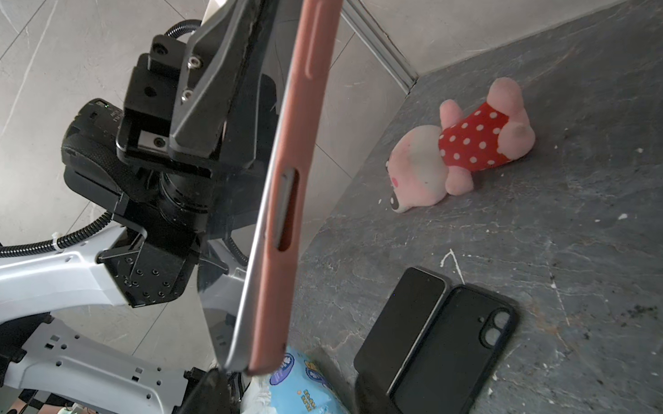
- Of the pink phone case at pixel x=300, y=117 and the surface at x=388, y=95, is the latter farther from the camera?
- yes
